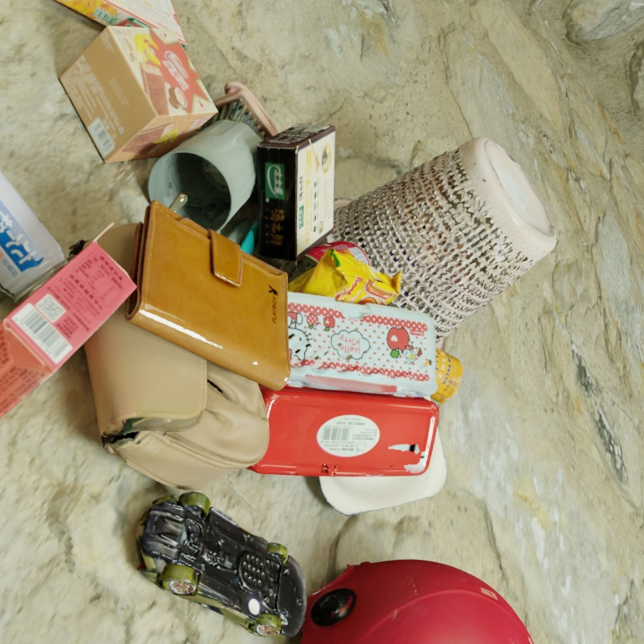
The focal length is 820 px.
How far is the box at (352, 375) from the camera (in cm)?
71.9
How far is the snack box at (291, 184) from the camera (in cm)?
79.9
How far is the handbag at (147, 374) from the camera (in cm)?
62.6
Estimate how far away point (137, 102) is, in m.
0.716
